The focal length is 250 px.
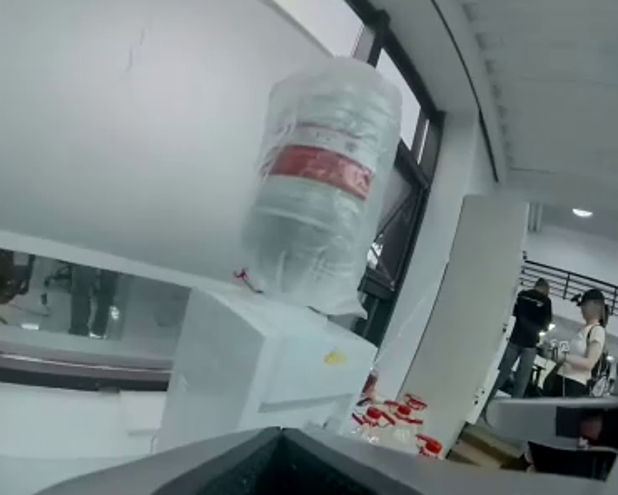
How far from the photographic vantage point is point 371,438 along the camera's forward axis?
85.8 cm

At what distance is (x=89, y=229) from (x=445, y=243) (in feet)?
5.914

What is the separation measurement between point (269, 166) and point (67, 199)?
0.599m

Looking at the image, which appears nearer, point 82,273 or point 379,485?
point 379,485

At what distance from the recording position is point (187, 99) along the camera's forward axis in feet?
2.417

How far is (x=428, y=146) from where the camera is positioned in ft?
6.224

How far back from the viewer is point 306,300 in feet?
1.360

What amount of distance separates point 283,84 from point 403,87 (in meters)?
1.621

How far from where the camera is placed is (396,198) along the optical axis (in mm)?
1736

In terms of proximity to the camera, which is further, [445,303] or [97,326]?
[445,303]

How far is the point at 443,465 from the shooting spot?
6.1cm

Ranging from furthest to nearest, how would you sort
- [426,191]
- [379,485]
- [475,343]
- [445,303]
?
[426,191]
[445,303]
[475,343]
[379,485]

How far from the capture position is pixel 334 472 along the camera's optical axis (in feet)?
0.199

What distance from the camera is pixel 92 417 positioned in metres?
0.436

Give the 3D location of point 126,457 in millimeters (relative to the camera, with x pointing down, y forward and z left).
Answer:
(479, 369, 433)

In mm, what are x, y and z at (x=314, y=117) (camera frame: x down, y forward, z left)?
(-213, 410, -12)

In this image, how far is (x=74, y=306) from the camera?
1.905ft

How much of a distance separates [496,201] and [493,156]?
105.7cm

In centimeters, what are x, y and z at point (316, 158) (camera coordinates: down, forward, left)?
(-14.0, 40.0, -1.3)

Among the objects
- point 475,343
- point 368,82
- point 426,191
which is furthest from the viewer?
point 426,191

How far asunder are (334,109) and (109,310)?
84.3 centimetres

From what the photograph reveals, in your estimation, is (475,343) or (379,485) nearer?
(379,485)

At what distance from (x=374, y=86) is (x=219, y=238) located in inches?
26.37
